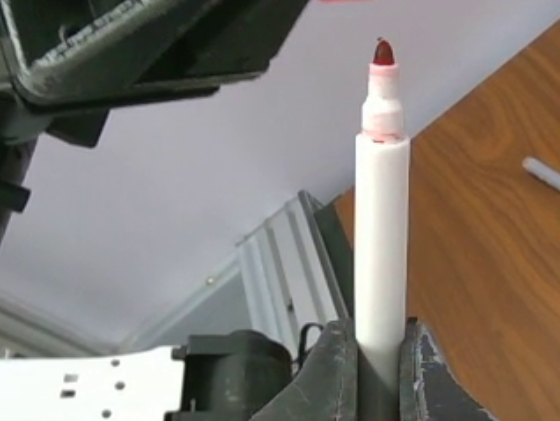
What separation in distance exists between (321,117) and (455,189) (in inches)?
6.38

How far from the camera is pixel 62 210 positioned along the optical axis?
698 mm

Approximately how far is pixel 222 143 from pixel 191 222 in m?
0.098

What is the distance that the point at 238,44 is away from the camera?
15.4 cm

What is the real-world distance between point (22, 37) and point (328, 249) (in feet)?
1.765

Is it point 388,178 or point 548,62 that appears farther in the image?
point 548,62

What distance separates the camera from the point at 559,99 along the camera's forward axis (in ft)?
1.821

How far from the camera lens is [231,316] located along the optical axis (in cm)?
70.6

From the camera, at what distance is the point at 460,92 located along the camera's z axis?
26.99 inches

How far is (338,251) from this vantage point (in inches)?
25.83

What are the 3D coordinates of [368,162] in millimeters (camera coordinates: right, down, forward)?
(14, -8, 112)

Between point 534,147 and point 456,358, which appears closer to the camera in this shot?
point 456,358

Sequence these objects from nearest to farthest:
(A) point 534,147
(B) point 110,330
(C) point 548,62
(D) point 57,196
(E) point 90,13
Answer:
(E) point 90,13 → (A) point 534,147 → (C) point 548,62 → (D) point 57,196 → (B) point 110,330

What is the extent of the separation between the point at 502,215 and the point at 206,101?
0.938 feet

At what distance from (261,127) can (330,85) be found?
0.252 ft

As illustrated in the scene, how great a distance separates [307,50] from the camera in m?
0.634

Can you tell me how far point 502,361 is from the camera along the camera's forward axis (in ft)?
1.513

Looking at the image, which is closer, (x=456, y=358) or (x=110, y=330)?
(x=456, y=358)

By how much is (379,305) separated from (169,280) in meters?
0.670

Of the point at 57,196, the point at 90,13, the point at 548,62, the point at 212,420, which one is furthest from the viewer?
the point at 57,196

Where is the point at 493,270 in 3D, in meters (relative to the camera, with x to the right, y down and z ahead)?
(0.162, 0.045, 0.510)

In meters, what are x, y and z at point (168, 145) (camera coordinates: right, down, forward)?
(-0.102, -0.060, 0.673)

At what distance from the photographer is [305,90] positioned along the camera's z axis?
25.95 inches
